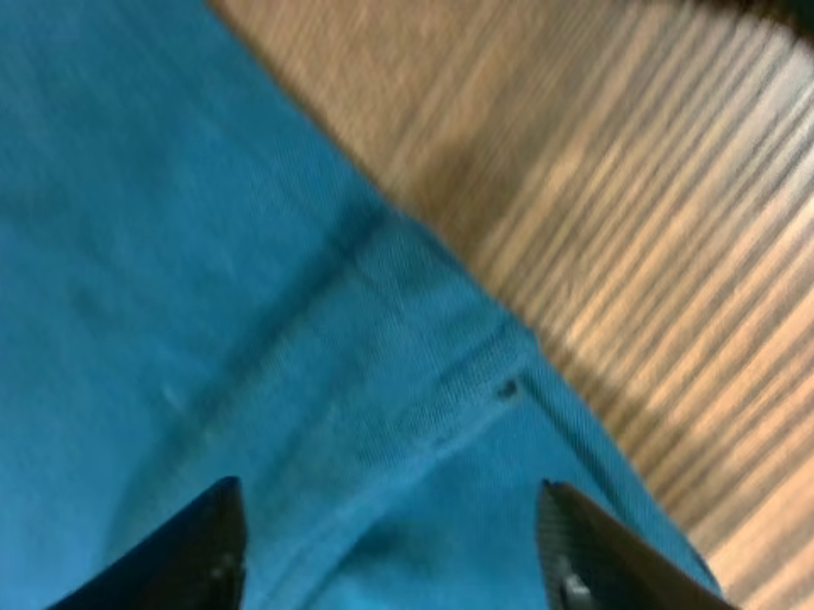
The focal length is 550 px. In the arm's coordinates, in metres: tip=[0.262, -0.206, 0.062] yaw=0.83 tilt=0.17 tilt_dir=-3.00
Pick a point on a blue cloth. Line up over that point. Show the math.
Blue cloth: pixel (168, 316)
Spot straight below the gripper: (436, 342)
Offset right in the image: about -0.085 m
Offset up in the image: about 0.004 m
Image right, in the arm's axes = (cos(yaw), sin(yaw)) = (cos(0.83), sin(0.83)) = (0.675, 0.738)
Image up, in the arm's axes = (-sin(yaw), cos(yaw)) = (-0.738, 0.675)
Move = offset right * image right + offset up * image up = -0.085 * (0.675, 0.738) + 0.004 * (-0.738, 0.675) = (-0.060, -0.060) m
New position = tip + move = (0.262, -0.206) + (-0.060, -0.060) = (0.202, -0.266) m
Length of the move = sqrt((-0.060)^2 + (-0.060)^2) = 0.085 m
Lined up to begin with (within 0.02 m)? 0.085 >= 0.02, so no
